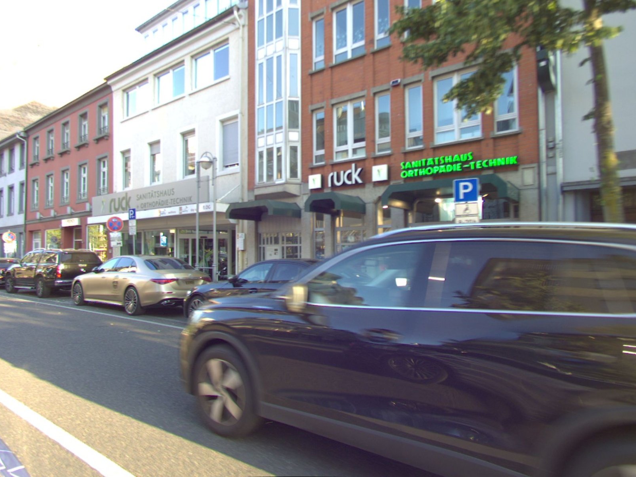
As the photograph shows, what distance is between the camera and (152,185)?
1736 centimetres

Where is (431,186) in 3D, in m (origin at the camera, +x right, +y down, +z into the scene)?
(2.39, -1.06, 8.52)

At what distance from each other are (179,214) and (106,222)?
17.5ft

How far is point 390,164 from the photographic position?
10604mm

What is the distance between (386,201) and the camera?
30.1 feet

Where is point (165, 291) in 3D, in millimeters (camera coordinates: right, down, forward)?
(-3595, 1203, 9157)

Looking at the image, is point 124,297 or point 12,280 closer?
point 124,297

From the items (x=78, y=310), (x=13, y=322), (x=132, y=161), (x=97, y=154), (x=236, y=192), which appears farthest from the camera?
(x=97, y=154)

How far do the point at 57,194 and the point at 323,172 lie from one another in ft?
64.9

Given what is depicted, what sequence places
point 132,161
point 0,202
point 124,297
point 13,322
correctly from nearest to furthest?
1. point 13,322
2. point 124,297
3. point 132,161
4. point 0,202

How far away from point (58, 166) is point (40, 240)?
17.5ft

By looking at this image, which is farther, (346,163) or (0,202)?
(0,202)

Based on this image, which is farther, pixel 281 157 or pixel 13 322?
pixel 281 157

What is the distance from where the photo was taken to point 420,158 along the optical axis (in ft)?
33.2

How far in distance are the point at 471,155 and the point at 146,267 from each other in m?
8.26

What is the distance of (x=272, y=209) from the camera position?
11.1m

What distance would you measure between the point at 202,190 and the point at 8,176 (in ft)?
80.9

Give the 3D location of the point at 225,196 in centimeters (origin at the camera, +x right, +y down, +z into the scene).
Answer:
(-341, -148, 1441)

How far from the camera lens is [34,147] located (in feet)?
84.9

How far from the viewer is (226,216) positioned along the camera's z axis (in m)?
13.7

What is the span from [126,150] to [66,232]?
7.92 meters

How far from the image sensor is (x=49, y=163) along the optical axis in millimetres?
24153

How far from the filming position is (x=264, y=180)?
45.5 feet
